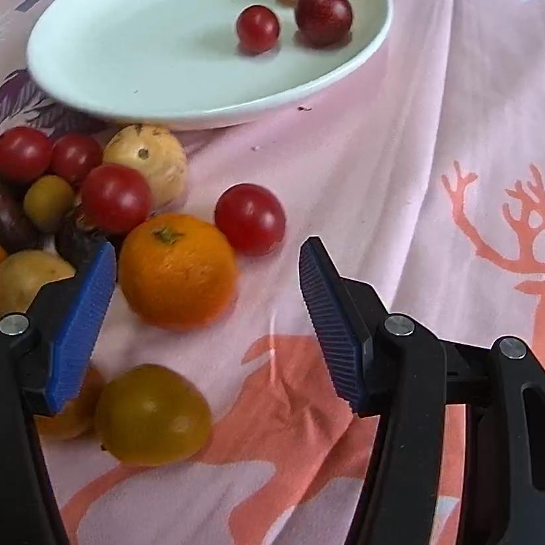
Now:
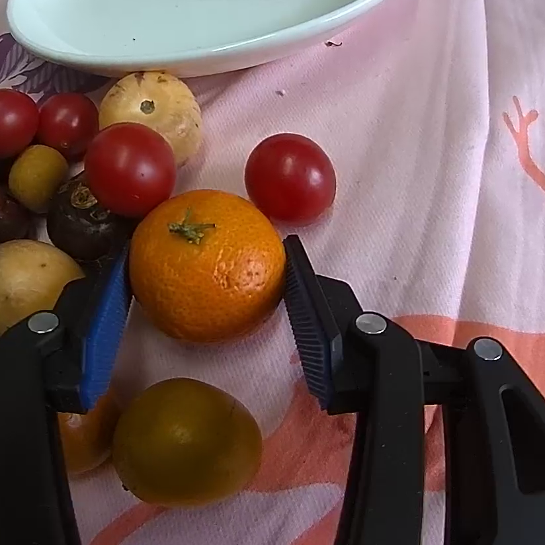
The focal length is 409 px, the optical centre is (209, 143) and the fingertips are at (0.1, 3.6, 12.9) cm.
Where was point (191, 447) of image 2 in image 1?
[159, 419]
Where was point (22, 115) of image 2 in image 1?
[38, 149]
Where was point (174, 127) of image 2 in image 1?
[163, 172]
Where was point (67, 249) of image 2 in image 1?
[70, 260]
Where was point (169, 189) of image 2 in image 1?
[146, 215]
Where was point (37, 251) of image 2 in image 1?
[46, 260]
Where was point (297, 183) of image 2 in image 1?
[254, 223]
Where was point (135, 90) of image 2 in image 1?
[134, 139]
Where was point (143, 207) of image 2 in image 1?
[126, 227]
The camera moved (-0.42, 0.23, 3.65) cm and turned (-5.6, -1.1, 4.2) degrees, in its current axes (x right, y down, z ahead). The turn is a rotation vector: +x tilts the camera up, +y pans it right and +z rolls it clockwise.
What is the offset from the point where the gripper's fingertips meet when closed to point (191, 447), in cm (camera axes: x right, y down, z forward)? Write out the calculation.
Same point in image 1: (159, 419)
Lens distortion: too large to triangulate
Depth by eye ≈ 7.4 cm
Right of the camera ≈ -0.4 cm
Down from the camera ≈ 6.9 cm
Offset = (right, down, depth) − fingertips = (-0.4, 6.9, 7.4) − (0.1, 3.6, 12.9) = (-0.5, 3.3, -5.5) cm
Between the fingers? no
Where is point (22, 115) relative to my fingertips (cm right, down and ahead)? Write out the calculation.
Same point in image 1: (38, 149)
Lens distortion: too large to triangulate
Depth by eye ≈ 15.0 cm
Right of the camera ≈ -7.4 cm
Down from the camera ≈ -1.1 cm
Offset = (right, down, depth) − fingertips = (-7.4, -1.1, 15.0) − (0.1, 3.6, 12.9) = (-7.5, -4.7, 2.1) cm
Between the fingers? no
